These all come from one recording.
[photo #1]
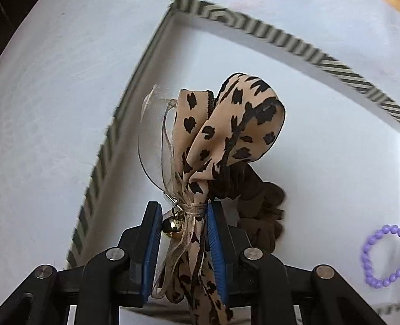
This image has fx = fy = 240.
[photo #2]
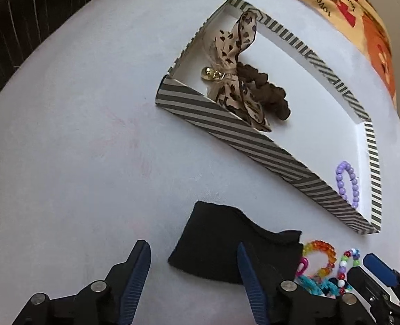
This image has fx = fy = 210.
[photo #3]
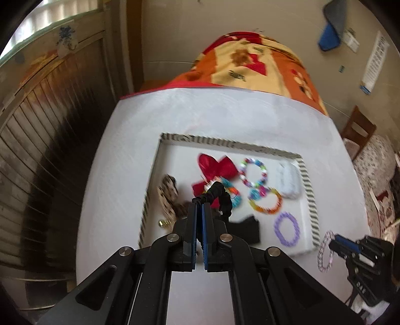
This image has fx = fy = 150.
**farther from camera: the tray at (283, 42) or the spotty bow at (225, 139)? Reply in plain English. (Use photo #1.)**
Of the tray at (283, 42) and the spotty bow at (225, 139), the more remote from the camera is the tray.

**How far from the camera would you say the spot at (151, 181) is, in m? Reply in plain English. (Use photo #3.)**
Along the camera's viewing axis, the spot at (151, 181) is 0.252 m out.

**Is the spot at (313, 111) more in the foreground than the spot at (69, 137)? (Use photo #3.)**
no

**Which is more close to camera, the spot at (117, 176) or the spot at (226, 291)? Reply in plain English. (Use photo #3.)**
Between the spot at (117, 176) and the spot at (226, 291), the one that comes first in depth is the spot at (226, 291).

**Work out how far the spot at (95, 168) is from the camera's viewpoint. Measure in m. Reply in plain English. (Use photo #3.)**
The spot at (95, 168) lies at roughly 0.263 m from the camera.

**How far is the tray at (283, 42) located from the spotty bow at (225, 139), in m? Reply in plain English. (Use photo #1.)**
Going straight from the tray at (283, 42) to the spotty bow at (225, 139) covers 0.152 m.

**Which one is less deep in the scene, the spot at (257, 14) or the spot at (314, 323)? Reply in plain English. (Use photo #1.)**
Of the spot at (257, 14) and the spot at (314, 323), the lower depth value goes to the spot at (314, 323).

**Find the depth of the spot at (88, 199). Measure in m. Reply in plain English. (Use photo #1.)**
In camera coordinates, the spot at (88, 199) has a depth of 0.116 m.

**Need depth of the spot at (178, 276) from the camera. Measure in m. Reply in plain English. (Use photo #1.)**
The spot at (178, 276) lies at roughly 0.113 m from the camera.

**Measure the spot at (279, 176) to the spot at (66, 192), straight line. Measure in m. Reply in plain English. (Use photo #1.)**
A straight line from the spot at (279, 176) to the spot at (66, 192) would be 0.157 m long.

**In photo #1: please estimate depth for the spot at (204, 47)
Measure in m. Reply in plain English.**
Relative to the camera, the spot at (204, 47) sits at a depth of 0.193 m.

